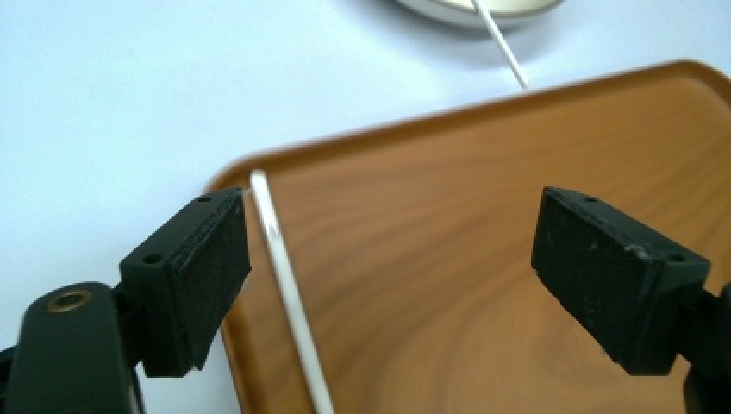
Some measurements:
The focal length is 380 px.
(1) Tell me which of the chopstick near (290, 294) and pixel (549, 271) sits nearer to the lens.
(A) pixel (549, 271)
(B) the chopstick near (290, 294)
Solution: (A)
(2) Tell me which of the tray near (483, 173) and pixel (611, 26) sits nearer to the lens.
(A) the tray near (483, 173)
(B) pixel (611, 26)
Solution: (A)
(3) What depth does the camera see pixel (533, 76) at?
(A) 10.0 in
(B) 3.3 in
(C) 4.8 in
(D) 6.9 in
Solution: (A)
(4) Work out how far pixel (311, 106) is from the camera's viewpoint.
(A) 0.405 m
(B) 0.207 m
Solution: (B)
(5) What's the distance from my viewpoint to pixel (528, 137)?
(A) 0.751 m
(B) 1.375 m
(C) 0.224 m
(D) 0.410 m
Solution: (C)
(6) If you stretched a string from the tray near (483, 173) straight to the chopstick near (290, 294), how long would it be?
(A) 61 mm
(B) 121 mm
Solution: (B)
